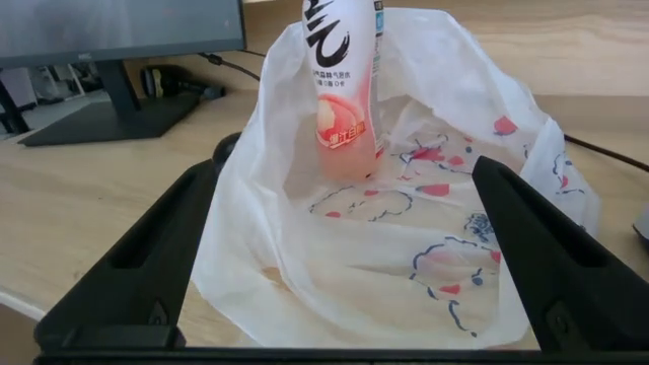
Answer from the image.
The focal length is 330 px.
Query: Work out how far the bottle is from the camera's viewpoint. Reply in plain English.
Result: Its depth is about 11 inches.
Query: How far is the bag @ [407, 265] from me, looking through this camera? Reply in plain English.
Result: It's roughly 9 inches from the lens.
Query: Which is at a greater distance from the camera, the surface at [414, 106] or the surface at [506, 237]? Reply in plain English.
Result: That's the surface at [414, 106].
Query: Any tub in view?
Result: no
